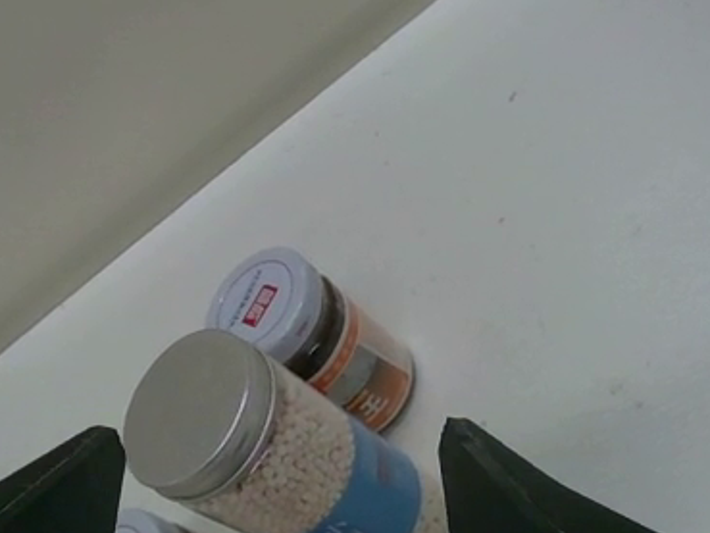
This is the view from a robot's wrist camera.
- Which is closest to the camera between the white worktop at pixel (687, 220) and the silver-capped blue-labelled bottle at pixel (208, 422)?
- the silver-capped blue-labelled bottle
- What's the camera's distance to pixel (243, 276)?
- 35.5 centimetres
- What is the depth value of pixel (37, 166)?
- 59.1 centimetres
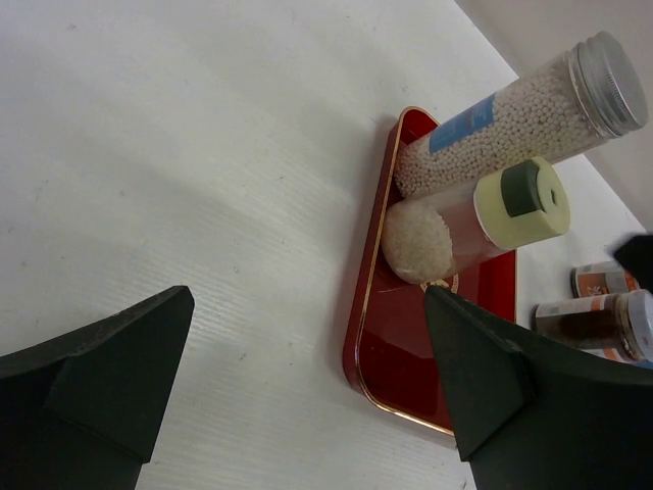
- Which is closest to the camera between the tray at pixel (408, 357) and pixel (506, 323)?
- pixel (506, 323)
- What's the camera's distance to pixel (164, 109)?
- 21.2 centimetres
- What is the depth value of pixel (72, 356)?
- 8.3 centimetres
